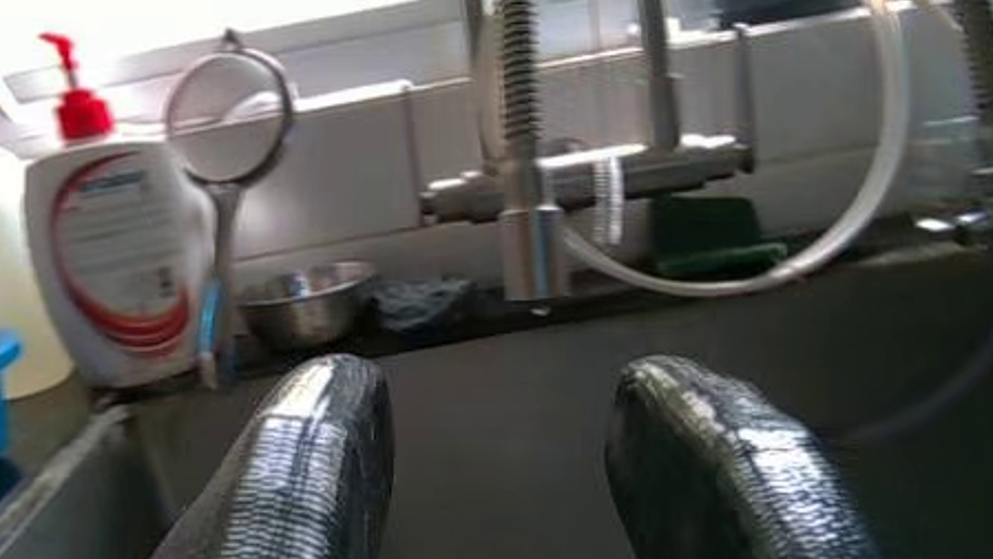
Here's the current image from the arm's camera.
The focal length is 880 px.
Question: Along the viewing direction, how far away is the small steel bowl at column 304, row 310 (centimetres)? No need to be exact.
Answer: Somewhere near 48 centimetres.

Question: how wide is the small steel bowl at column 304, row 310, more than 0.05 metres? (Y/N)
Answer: Y

